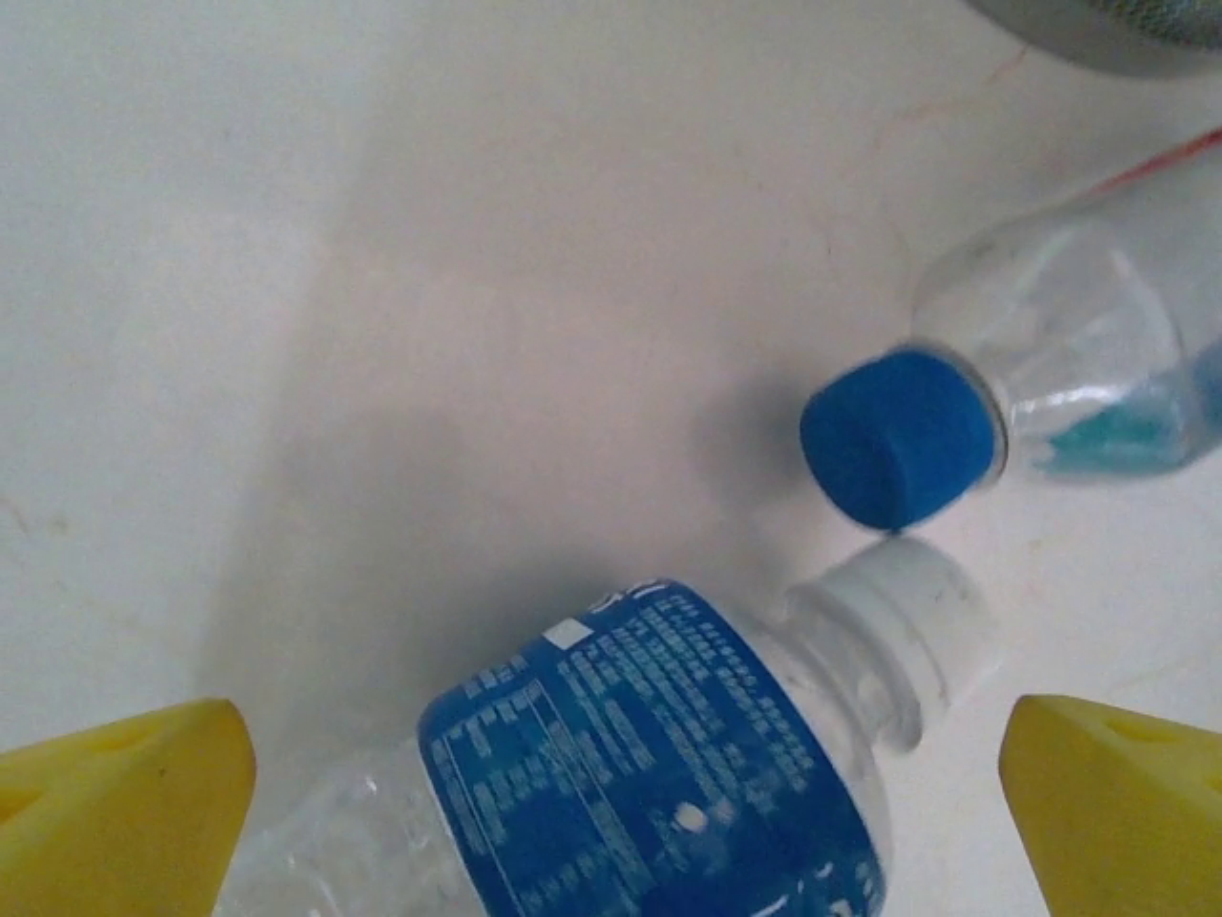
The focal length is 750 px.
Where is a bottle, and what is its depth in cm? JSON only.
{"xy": [1058, 358], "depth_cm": 13.2}
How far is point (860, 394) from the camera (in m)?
0.132
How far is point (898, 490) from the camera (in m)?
0.126
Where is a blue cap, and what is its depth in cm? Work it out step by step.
Pixel: (898, 438)
Edge pixels: (823, 488), (977, 385)
Span in pixels = √((977 − 823)² + (488 − 385)²) = 185 px
Real span ≈ 3.2 cm
Distance = focal length × real span ÷ span in pixels = 750 × 3.2 ÷ 185 = 13.0 cm
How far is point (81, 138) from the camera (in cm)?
12.7
